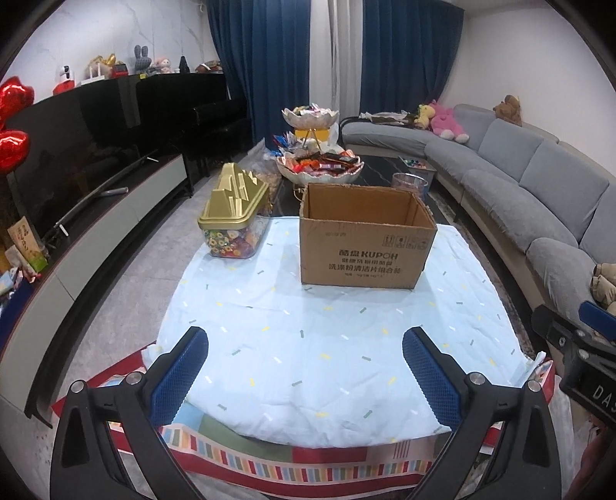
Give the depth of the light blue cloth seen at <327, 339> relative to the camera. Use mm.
Approximately 373 mm
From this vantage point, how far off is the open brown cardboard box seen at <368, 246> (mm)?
Approximately 386 mm
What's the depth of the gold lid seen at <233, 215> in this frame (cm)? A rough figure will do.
Approximately 47 cm
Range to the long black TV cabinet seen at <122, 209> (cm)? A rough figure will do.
Approximately 100 cm
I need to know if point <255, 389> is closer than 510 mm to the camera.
Yes
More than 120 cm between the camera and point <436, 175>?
Yes
